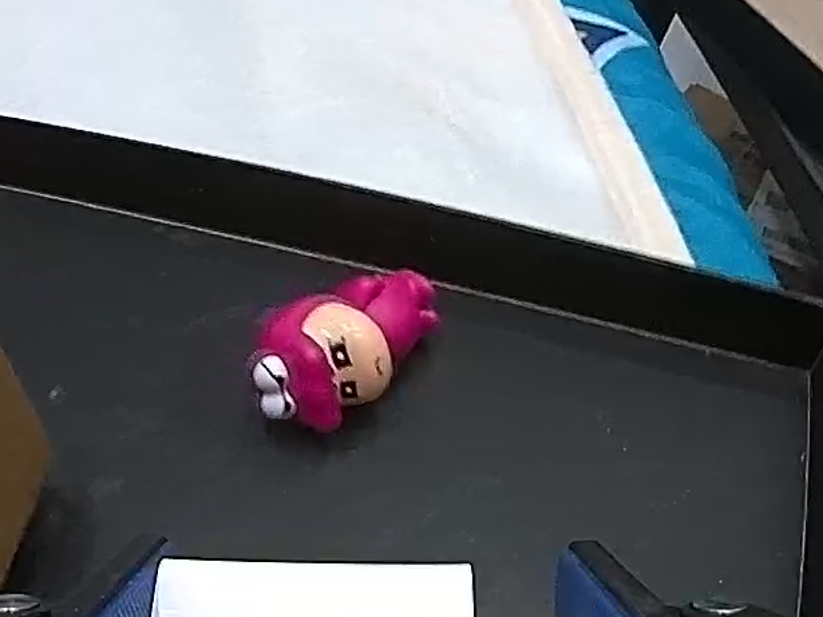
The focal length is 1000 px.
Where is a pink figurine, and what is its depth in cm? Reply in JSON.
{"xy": [328, 355], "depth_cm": 29.5}
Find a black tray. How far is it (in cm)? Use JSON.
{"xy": [656, 408], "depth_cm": 32.3}
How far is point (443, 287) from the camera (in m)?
0.352
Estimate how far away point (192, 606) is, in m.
0.124
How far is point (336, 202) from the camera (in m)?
0.343
